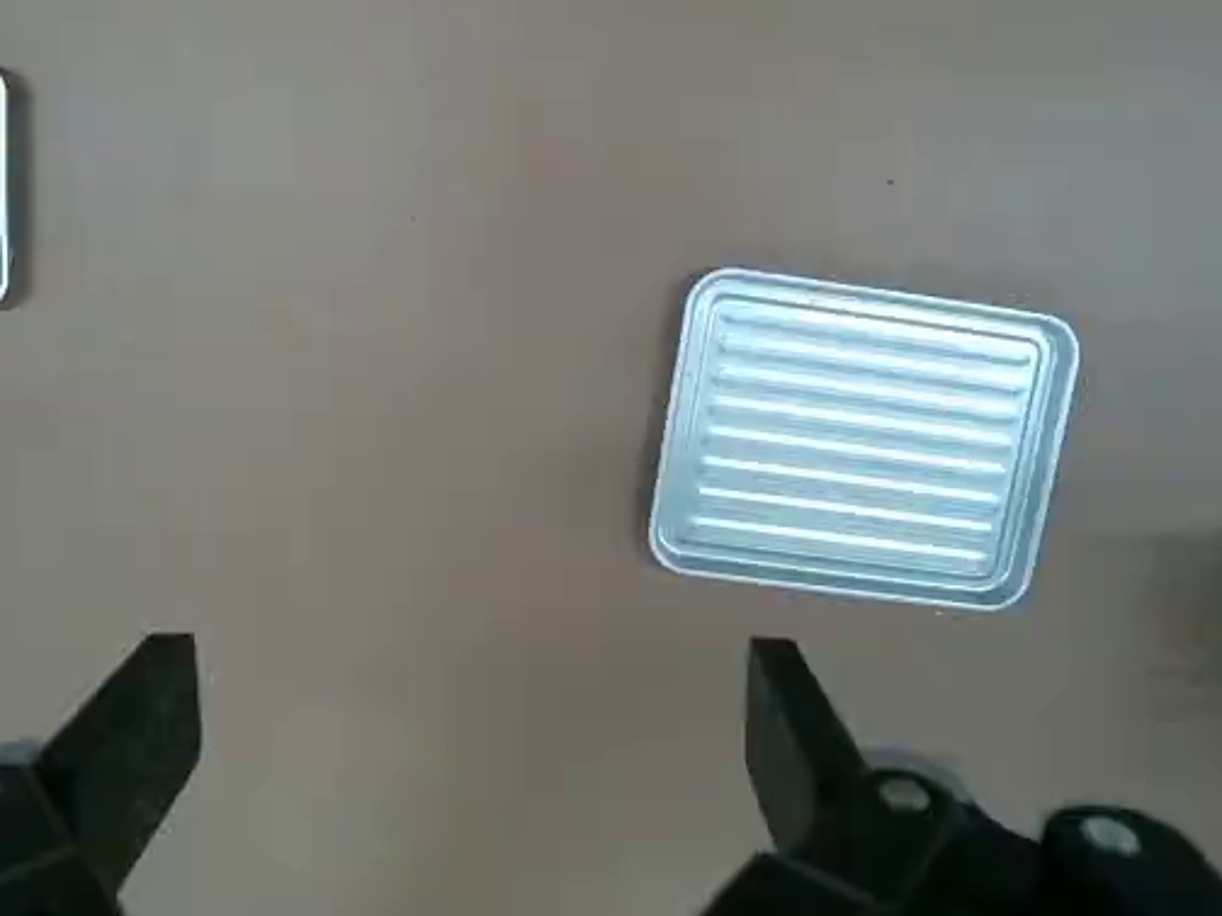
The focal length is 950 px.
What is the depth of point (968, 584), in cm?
62.5
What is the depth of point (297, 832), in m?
0.636
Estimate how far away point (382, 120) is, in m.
0.577
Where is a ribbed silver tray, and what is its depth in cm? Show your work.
Pixel: (861, 436)
Opposite edges: (668, 415), (1053, 471)
Apparent size = sqrt((1053 - 668)**2 + (471 - 415)**2) = 389 px
Actual size ~ 25.6 cm
Distance = focal length * actual size / apparent size = 950 * 25.6 / 389 = 62.5 cm
